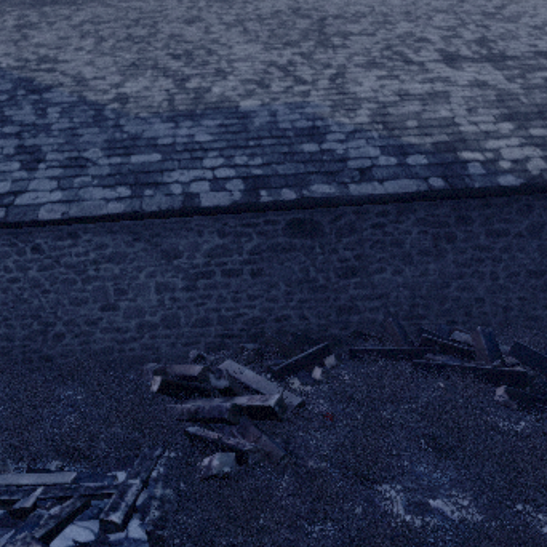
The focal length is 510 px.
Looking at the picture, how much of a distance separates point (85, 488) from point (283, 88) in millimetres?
8287

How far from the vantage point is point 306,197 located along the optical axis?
8.50 m

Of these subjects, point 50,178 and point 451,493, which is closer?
point 451,493

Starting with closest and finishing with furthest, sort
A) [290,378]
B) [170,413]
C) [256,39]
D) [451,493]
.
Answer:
1. [451,493]
2. [170,413]
3. [290,378]
4. [256,39]

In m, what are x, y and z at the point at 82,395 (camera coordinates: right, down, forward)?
(-2.81, 1.79, 7.17)

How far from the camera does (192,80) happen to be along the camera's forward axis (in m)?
10.4

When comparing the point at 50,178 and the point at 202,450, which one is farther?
the point at 50,178

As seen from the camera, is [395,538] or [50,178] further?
[50,178]

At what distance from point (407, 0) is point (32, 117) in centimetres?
972

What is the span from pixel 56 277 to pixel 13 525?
4.39 metres

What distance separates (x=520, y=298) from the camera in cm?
959

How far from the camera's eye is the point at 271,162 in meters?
9.03

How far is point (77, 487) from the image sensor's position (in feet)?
16.4

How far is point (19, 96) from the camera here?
384 inches

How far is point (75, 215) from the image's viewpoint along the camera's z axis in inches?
311

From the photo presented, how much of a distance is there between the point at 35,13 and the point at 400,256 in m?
10.6

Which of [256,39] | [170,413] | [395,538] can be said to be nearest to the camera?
[395,538]

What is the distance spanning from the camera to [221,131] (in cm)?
945

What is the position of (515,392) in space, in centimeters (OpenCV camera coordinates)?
(291, 146, 691)

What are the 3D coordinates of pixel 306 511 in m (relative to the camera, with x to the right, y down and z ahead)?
(0.25, 2.06, 4.58)

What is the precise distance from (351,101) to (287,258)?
3646 millimetres

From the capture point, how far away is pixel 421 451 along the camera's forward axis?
5.80m

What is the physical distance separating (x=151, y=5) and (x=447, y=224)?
915 cm
